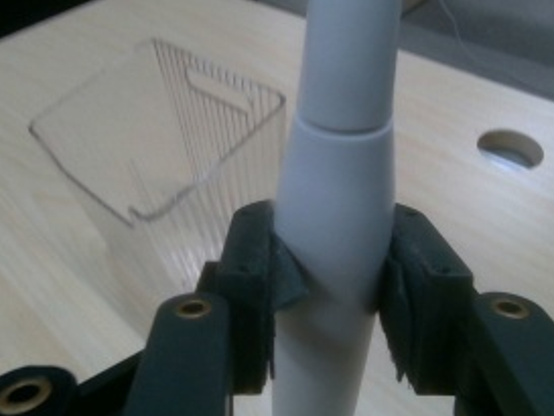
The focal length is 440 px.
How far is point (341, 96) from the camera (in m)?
0.073
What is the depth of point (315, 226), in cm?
8.3
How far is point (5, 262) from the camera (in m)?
0.299
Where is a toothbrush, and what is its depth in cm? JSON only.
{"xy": [339, 167], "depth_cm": 7.8}
